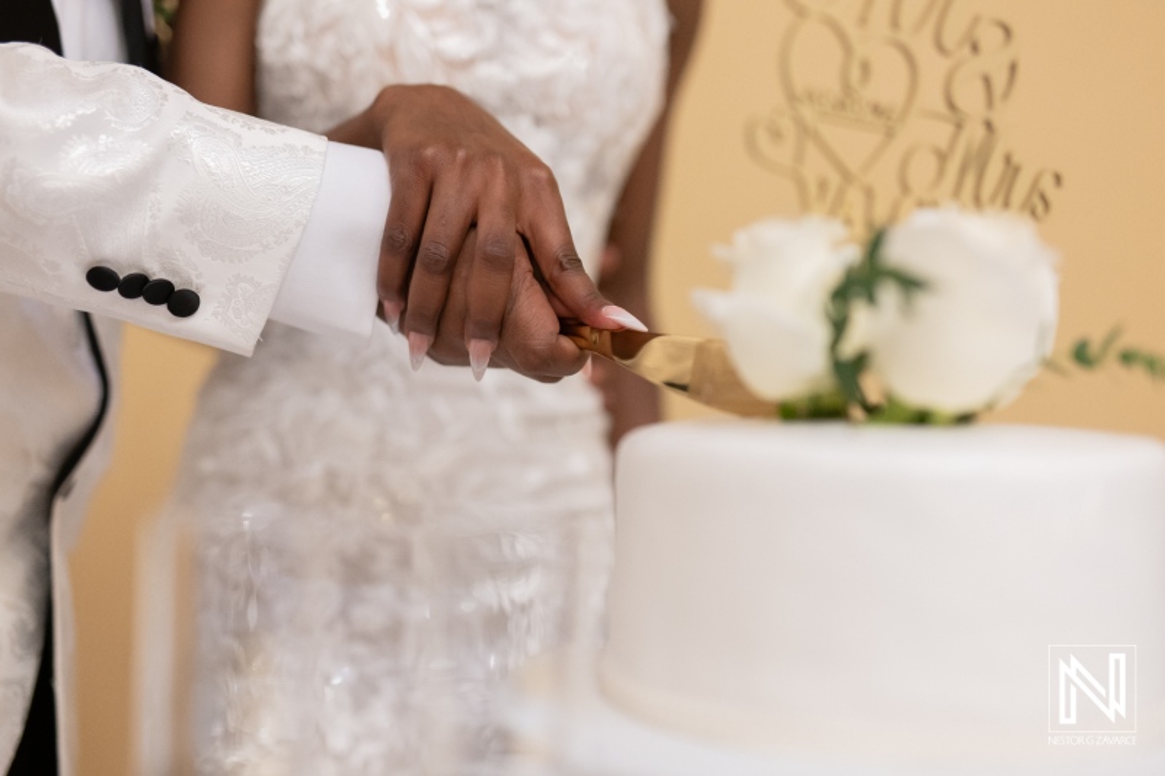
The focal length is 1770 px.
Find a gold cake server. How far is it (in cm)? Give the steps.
Position in the image: (676, 366)
Opposite edges: (562, 322), (776, 405)
Apparent size = sqrt((776 - 562)^2 + (405 - 322)^2) = 230 px
Actual size ≈ 10.1 cm
Depth = focal length * actual size / apparent size = 1770 * 10.1 / 230 = 77.7 cm
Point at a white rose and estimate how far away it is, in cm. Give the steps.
Position in the image: (964, 310)
Opposite edges: (919, 408), (1008, 214)
Apparent size = sqrt((1008 - 919)^2 + (408 - 214)^2) = 213 px
Actual size ≈ 8.3 cm
Depth = focal length * actual size / apparent size = 1770 * 8.3 / 213 = 69.0 cm
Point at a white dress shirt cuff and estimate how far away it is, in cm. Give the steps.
Position in the image: (340, 249)
Opposite edges: (319, 332), (363, 149)
Apparent size = sqrt((363 - 319)^2 + (332 - 149)^2) = 188 px
Actual size ≈ 9.1 cm
Depth = focal length * actual size / apparent size = 1770 * 9.1 / 188 = 85.7 cm
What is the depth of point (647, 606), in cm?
75.2
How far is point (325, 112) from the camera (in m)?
1.109
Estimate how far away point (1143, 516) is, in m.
0.718
